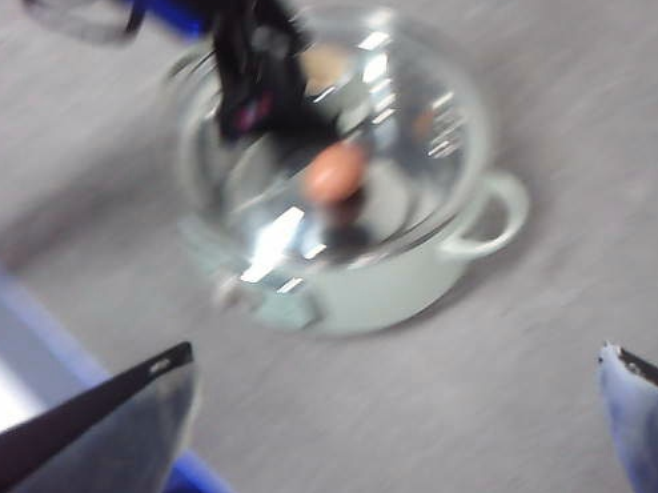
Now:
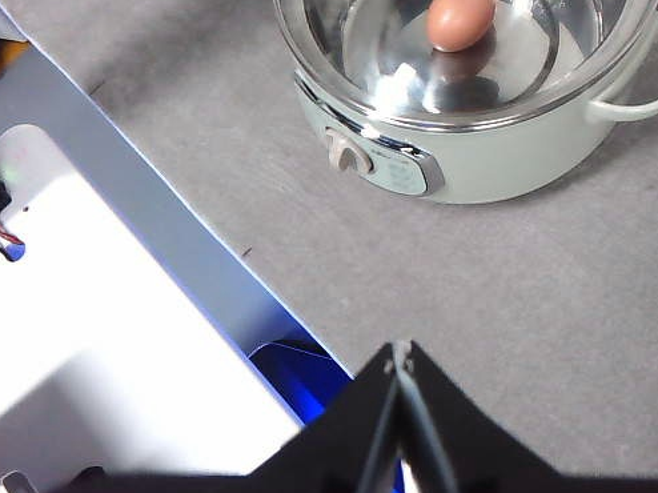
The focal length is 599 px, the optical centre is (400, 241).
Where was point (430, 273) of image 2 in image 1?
[317, 405]
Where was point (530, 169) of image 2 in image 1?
[402, 300]
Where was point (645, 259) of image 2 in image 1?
[508, 375]
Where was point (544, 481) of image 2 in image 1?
on the gripper
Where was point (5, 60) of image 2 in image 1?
out of view
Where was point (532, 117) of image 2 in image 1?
[397, 254]
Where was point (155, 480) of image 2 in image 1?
on the gripper
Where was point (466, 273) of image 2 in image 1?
[352, 402]
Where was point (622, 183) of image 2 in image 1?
[483, 309]
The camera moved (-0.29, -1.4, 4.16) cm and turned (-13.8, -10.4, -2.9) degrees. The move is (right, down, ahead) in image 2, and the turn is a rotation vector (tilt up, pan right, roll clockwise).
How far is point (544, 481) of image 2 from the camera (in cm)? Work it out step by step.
Match in image 1: it moves with the camera, so can't triangulate
Depth ≈ 5.8 cm
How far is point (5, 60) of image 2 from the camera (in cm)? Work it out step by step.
Match in image 1: out of view, so can't triangulate
Depth ≈ 152.9 cm
